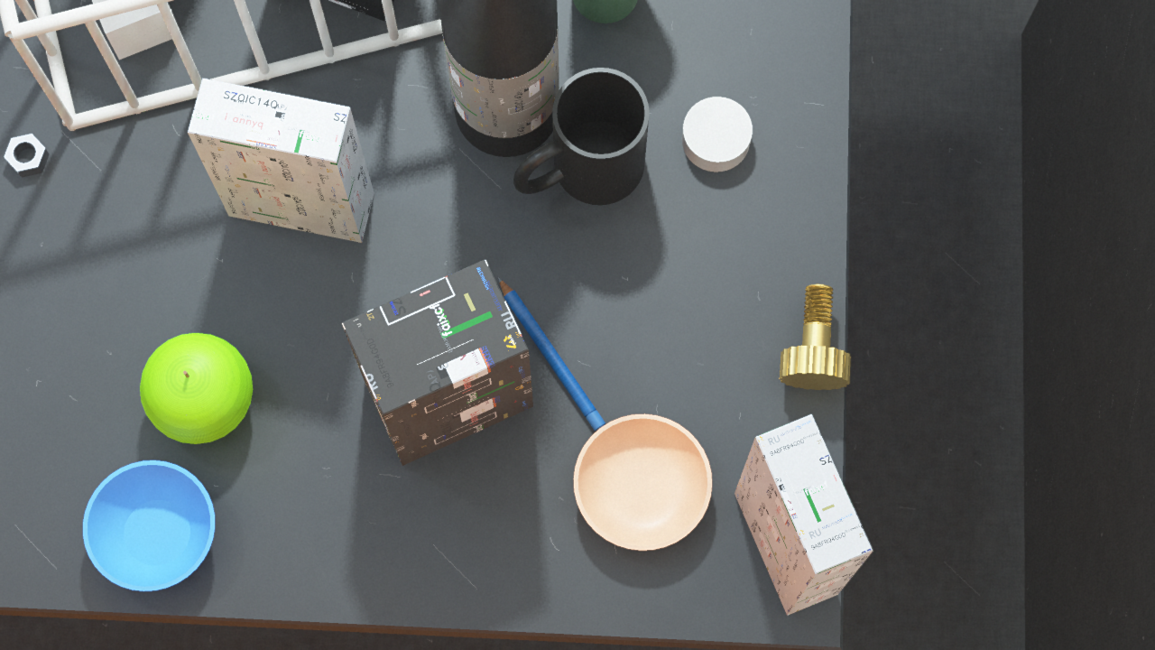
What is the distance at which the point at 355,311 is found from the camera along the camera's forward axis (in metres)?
1.534

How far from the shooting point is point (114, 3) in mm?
1406

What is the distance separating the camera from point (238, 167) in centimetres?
143.6

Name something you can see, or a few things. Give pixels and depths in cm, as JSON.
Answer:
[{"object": "nut", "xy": [22, 145], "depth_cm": 155.9}, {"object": "bolt", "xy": [816, 348], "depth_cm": 147.9}]

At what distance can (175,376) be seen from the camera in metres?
1.451

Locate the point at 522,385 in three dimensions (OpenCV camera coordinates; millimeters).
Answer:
(-37, 40, 1442)

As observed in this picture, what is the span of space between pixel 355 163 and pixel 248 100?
9.4 cm

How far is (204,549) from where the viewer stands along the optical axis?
4.777 feet

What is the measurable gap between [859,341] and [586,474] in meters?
1.056

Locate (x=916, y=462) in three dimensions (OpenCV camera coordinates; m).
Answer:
(0.383, 0.155, 2.456)

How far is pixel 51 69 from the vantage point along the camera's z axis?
5.155 feet

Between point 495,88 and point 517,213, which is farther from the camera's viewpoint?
point 517,213

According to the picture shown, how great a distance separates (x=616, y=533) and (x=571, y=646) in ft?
3.107

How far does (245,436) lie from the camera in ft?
4.956

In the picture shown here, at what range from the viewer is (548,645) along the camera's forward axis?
2.402 m

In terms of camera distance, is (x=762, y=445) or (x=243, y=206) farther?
(x=243, y=206)

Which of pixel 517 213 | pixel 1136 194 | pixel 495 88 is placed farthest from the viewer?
pixel 1136 194

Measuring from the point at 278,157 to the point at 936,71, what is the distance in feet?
4.424
